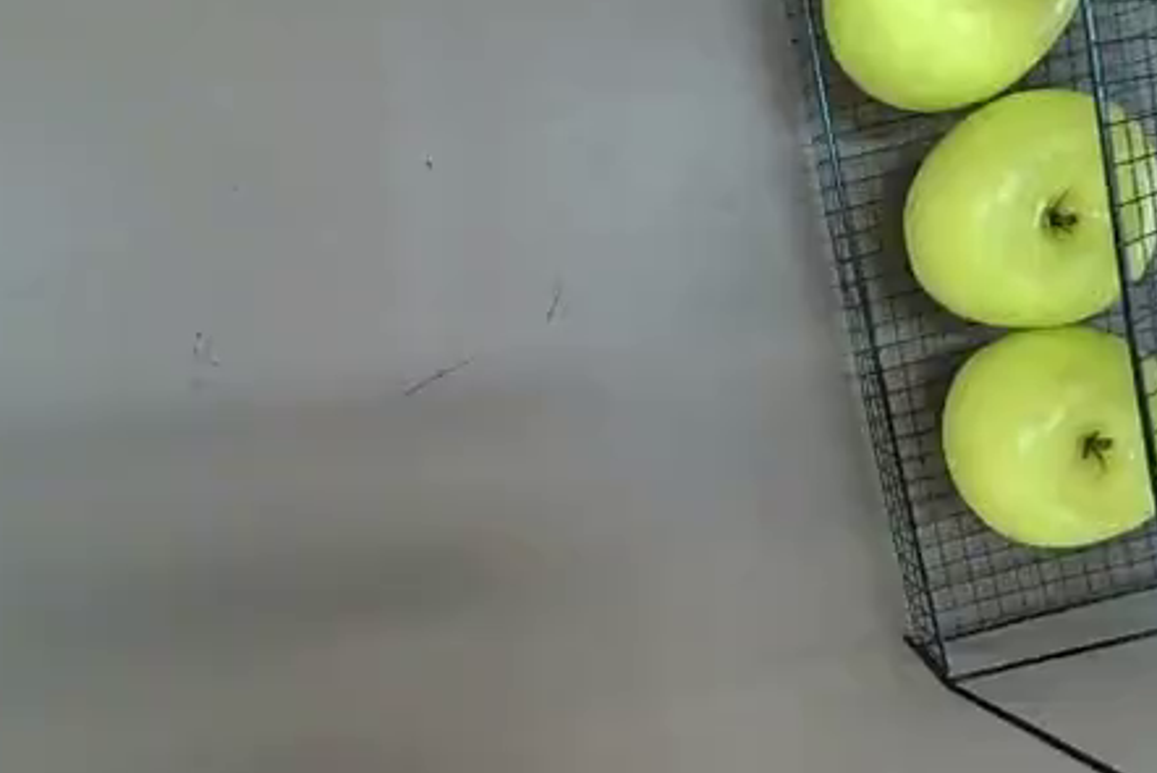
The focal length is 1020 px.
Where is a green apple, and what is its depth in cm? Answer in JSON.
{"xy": [1011, 239], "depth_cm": 44.5}
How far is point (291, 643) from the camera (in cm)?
57.4
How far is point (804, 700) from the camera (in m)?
0.582
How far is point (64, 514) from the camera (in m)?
0.561
